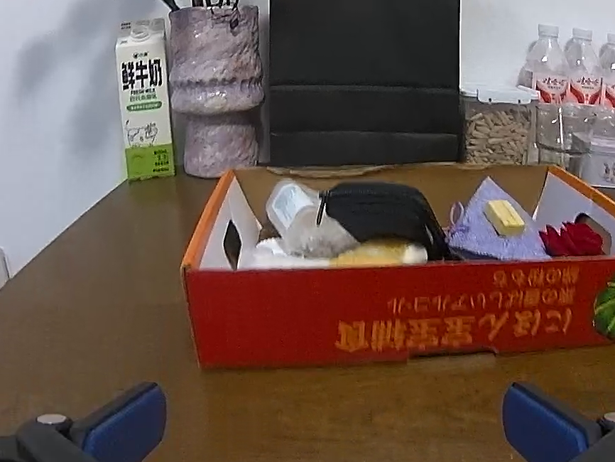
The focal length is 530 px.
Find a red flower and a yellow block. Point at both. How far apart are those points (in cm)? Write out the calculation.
Red flower: pixel (569, 239), depth ≈ 39.0 cm
Yellow block: pixel (506, 215), depth ≈ 40.8 cm
Gap across the image ≈ 5.2 cm
Depth gap = 40.8 − 39.0 = 1.8 cm
Total distance = √(gap across the image² + depth gap²) = √(5.2² + 1.8²) = 5.5 cm
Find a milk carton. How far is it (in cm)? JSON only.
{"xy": [145, 99], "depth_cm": 72.3}
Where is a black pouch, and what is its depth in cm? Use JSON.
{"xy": [381, 210], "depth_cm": 36.7}
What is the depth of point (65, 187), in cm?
88.7
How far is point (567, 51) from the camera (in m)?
0.75
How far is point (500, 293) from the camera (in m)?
0.32
